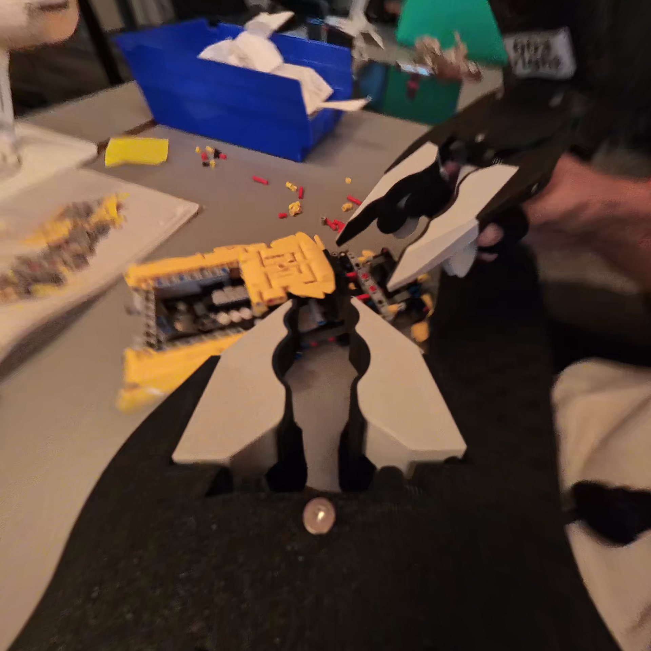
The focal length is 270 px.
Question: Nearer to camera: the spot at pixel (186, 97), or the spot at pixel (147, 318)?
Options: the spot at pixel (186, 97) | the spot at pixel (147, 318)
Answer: the spot at pixel (147, 318)

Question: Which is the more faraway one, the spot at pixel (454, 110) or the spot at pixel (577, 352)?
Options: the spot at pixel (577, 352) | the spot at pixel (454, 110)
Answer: the spot at pixel (454, 110)

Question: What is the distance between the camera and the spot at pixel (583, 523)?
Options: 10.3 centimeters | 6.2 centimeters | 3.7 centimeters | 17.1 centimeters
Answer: 17.1 centimeters

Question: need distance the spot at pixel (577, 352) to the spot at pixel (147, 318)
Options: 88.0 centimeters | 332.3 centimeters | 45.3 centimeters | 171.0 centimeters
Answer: 45.3 centimeters

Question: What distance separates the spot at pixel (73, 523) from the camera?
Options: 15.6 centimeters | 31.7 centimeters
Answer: 15.6 centimeters

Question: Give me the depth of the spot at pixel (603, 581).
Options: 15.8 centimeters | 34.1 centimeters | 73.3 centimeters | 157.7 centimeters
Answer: 15.8 centimeters

